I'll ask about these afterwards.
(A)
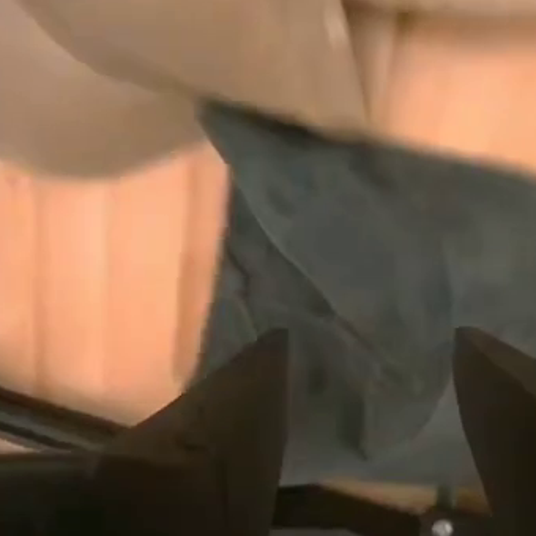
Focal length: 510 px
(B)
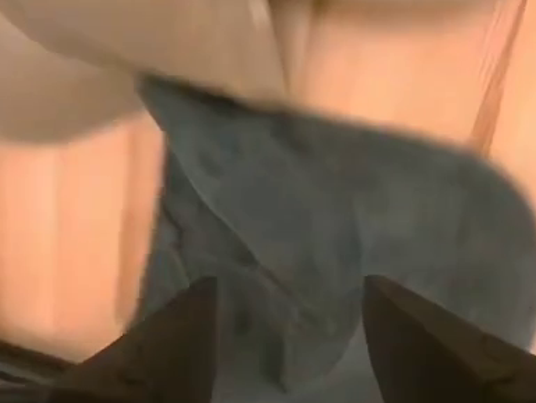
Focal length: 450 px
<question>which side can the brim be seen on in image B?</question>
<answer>Left</answer>
